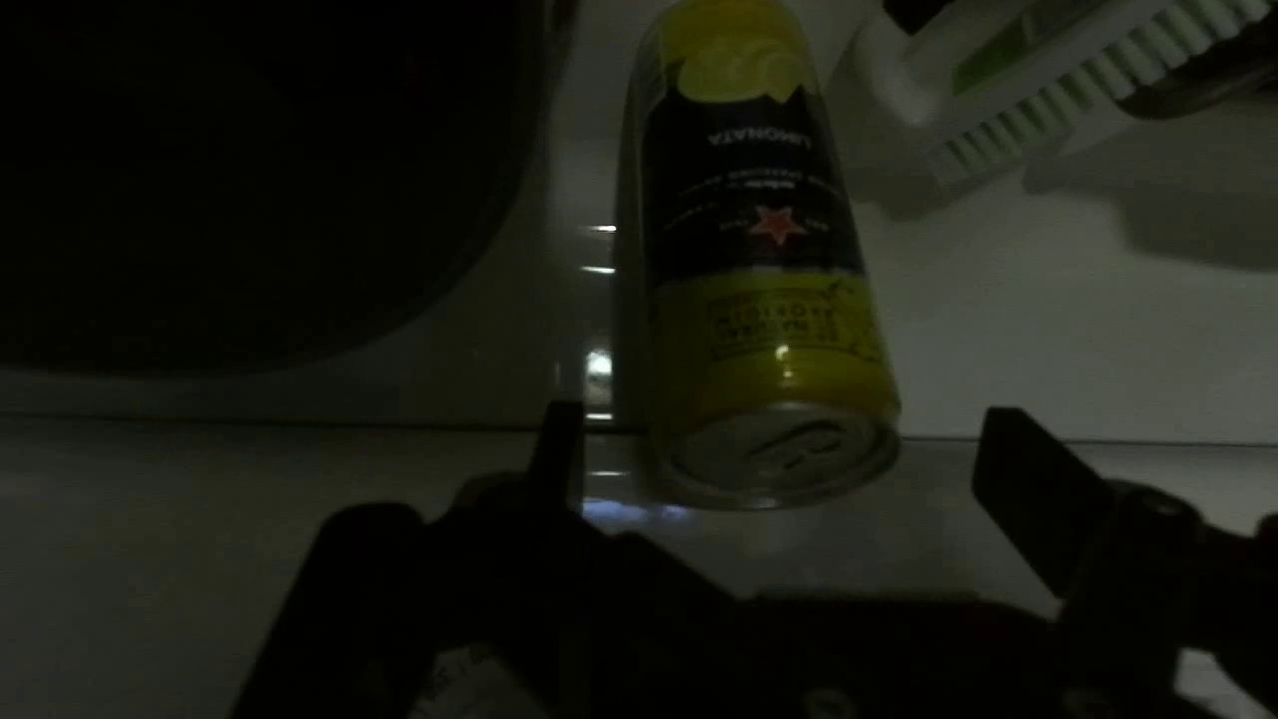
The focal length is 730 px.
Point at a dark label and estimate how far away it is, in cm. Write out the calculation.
Location: (743, 188)
Edge pixels: (642, 188), (837, 174)
Apparent size = √((837 - 642)² + (188 - 174)²) = 196 px
Physical size ≈ 4.8 cm
Depth = focal length · physical size / apparent size = 730 · 4.8 / 196 = 17.9 cm
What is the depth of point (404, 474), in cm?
18.3
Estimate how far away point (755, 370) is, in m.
0.14
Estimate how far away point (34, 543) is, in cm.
16.9
